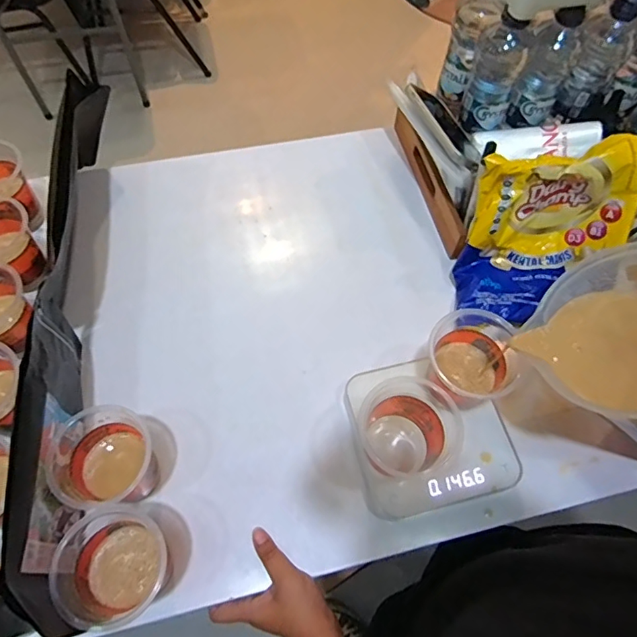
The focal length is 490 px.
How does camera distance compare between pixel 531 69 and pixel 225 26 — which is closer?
pixel 531 69

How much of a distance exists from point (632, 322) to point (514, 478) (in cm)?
19.5

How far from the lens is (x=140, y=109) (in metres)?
2.065

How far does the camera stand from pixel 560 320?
1.438 feet

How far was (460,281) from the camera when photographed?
63.8cm

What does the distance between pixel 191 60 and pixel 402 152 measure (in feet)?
6.000

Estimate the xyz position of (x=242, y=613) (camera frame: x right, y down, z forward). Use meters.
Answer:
(-0.076, 0.293, 0.489)

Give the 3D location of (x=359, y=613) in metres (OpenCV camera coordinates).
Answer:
(0.101, 0.730, 1.218)

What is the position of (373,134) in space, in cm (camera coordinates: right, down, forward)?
(8.7, -29.4, 78.4)

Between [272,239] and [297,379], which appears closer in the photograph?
[297,379]

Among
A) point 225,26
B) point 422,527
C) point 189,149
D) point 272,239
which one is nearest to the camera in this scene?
point 422,527

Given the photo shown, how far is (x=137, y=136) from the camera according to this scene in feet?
6.916

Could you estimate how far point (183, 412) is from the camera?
0.566m

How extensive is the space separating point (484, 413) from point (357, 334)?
17.6 cm

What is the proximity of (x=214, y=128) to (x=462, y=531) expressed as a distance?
77.13 inches

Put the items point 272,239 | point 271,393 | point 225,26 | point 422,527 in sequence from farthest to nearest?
point 225,26 → point 272,239 → point 271,393 → point 422,527

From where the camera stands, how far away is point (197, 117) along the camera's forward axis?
2061 mm

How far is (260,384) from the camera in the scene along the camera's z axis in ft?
1.923

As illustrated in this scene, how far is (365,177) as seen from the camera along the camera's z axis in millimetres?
742

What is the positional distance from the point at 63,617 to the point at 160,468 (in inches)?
6.55

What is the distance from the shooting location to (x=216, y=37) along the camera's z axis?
2270 millimetres

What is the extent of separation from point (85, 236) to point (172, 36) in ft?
6.218

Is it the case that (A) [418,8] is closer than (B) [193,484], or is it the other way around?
(B) [193,484]
